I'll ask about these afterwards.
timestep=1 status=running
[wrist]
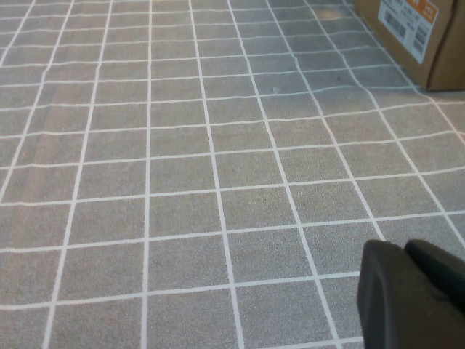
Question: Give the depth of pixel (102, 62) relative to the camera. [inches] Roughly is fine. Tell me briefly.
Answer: 17 inches or so.

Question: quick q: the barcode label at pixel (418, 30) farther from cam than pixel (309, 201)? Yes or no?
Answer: Yes

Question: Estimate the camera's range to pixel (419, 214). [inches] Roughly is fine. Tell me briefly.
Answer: Estimated at 11 inches.

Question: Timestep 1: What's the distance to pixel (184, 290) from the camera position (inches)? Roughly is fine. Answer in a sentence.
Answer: It's roughly 10 inches from the lens.

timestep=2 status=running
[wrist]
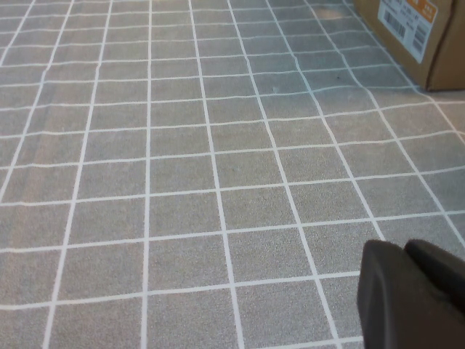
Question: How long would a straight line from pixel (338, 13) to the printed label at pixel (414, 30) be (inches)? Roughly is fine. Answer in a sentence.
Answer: The distance is about 6 inches.

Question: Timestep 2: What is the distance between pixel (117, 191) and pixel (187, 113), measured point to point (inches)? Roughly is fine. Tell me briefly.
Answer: Best guess: 4 inches.

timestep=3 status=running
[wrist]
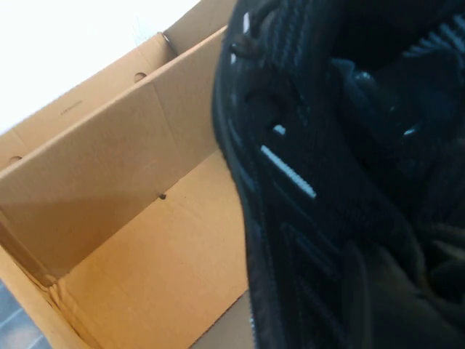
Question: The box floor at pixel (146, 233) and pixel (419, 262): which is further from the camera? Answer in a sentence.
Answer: I'd go with the box floor at pixel (146, 233).

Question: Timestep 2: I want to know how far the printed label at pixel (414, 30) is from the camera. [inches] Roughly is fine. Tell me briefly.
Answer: Estimated at 16 inches.

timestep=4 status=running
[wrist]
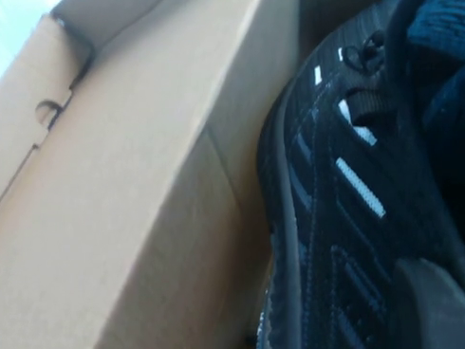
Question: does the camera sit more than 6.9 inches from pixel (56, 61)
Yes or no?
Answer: Yes

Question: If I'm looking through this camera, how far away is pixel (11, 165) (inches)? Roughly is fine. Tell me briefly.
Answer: Roughly 14 inches from the viewpoint.

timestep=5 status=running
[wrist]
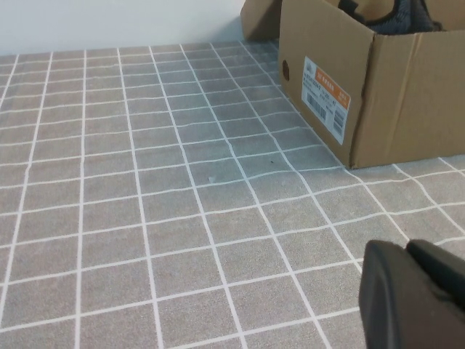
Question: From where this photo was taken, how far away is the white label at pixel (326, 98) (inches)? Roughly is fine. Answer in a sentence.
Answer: It's about 17 inches away.

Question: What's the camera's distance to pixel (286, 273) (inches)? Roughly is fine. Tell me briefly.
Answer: Depth: 12 inches.

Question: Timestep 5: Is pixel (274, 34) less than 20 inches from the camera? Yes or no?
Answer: No

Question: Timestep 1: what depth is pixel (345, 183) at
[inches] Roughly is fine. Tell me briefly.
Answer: 12 inches from the camera.

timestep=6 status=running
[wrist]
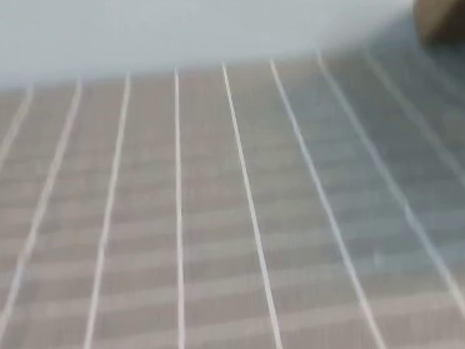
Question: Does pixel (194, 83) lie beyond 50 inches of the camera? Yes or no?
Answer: No

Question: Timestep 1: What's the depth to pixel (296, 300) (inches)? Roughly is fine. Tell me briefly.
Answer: 10 inches, roughly.

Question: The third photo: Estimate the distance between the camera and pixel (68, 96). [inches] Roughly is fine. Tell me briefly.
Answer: About 21 inches.

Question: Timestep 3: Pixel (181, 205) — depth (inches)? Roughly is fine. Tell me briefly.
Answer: Roughly 17 inches.

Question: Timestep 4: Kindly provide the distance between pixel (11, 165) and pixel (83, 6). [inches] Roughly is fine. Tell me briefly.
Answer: About 4 inches apart.

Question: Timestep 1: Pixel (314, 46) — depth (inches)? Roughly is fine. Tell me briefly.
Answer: About 18 inches from the camera.

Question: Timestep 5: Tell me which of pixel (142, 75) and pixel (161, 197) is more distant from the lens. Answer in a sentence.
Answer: Pixel (142, 75), it's more distant.

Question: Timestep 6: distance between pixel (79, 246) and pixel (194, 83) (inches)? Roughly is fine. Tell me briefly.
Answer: Just about 11 inches.

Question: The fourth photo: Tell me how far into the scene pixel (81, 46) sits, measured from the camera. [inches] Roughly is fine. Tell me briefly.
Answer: Roughly 15 inches.

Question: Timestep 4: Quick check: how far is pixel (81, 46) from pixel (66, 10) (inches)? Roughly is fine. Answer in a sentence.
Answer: That's roughly 1 inch.

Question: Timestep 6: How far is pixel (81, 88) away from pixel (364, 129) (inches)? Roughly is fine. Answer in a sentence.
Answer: I'd say 12 inches.

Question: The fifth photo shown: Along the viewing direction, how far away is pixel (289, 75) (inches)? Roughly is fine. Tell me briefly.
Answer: 21 inches.

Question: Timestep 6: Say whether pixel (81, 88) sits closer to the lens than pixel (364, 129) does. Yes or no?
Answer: No

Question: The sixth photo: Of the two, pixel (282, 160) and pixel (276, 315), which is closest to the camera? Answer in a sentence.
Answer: The closer one is pixel (276, 315).

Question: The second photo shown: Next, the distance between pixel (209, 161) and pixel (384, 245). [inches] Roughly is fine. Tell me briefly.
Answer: Looks like 9 inches.

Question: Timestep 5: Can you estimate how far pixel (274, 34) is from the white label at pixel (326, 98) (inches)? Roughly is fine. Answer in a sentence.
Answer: I get 11 inches.

